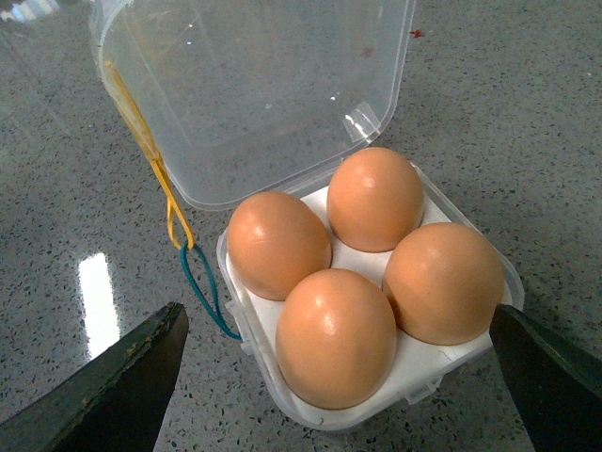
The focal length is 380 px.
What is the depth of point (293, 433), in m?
0.149
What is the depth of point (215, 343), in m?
0.175
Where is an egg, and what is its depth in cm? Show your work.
Location: (338, 333)
Endpoints: (336, 268), (336, 409)
Size in the image = 409 - 268 = 141 px
Physical size ≈ 4.5 cm
Distance from the camera = focal length * physical size / size in the image = 380 * 4.5 / 141 = 12.1 cm
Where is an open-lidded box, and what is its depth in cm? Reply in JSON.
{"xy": [428, 368], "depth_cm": 12.4}
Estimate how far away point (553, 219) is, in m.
0.184
